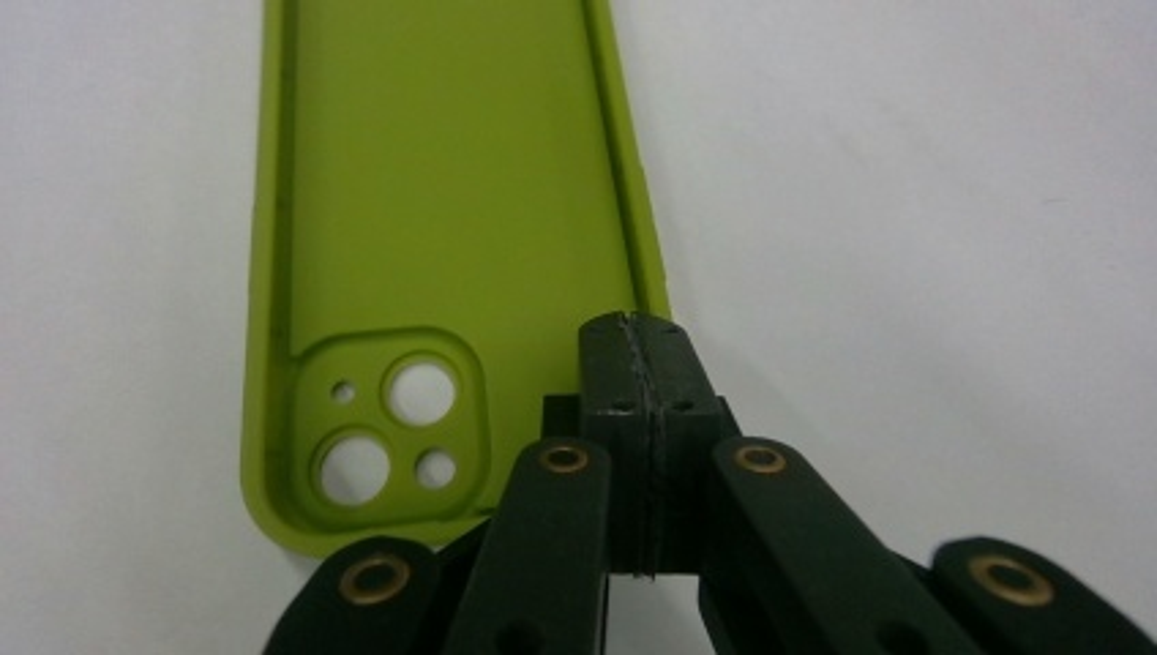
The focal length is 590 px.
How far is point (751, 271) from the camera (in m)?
0.132
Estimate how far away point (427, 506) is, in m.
0.099
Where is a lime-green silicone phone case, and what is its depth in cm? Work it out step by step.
Position in the image: (457, 230)
Opposite edges: (252, 277), (661, 277)
Size in pixels = 661 - 252 = 409 px
Physical size: about 8.2 cm
Depth = focal length * physical size / size in pixels = 590 * 8.2 / 409 = 11.8 cm
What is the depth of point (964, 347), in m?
0.132
